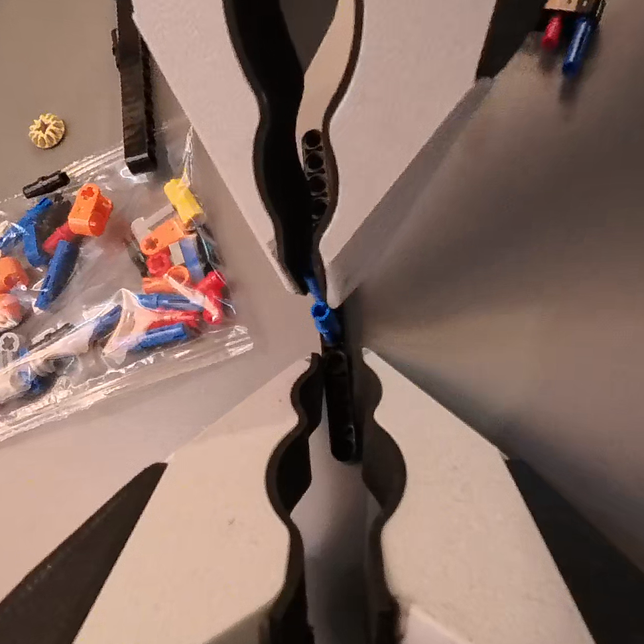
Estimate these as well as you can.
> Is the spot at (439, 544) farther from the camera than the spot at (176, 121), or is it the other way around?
spot at (176, 121)
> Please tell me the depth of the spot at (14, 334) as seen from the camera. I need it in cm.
17.7
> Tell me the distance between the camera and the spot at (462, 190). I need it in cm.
16.8
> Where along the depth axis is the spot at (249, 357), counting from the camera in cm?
16.1
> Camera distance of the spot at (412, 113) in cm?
9.3
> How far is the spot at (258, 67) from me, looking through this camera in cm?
10.0
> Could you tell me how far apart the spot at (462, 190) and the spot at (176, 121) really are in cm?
10.1
